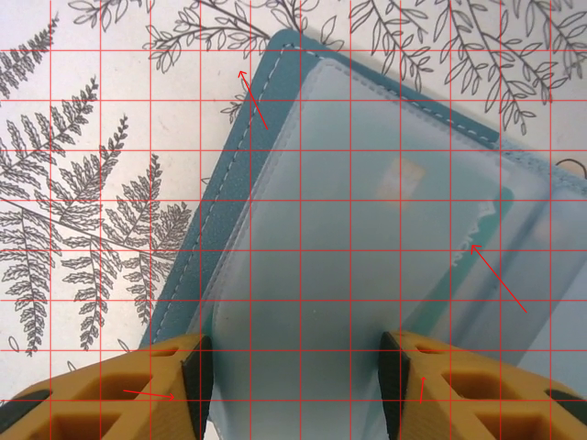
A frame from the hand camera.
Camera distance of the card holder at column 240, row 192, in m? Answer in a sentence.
The card holder at column 240, row 192 is at a depth of 0.092 meters.
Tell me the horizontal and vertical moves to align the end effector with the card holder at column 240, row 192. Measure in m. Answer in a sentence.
Depth aside, aligning with the card holder at column 240, row 192 needs a move of 0.014 meters left and 0.037 meters up.
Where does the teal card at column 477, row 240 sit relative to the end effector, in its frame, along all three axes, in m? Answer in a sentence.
The TCP reaches the teal card at column 477, row 240 after a tool-frame translation of 0.044 meters right, 0.029 meters up and 0.007 meters forward.
